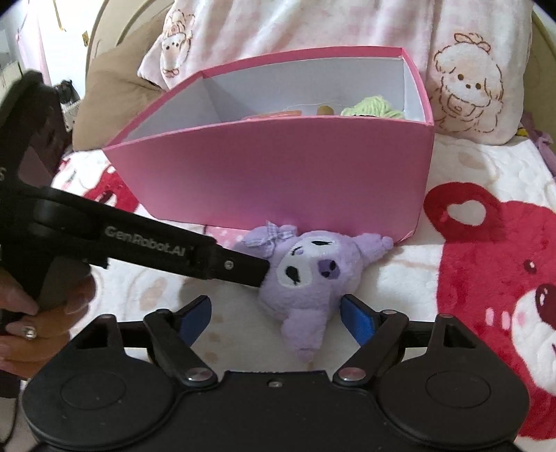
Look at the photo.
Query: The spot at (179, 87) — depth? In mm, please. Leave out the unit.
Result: 286
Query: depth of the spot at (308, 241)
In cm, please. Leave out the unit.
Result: 16.7
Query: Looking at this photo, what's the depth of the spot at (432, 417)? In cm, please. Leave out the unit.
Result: 3.7
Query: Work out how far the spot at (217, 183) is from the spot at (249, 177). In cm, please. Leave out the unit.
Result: 3.2
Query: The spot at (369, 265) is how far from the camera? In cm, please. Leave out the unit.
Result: 17.8
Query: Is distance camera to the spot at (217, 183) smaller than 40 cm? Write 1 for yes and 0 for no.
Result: 1
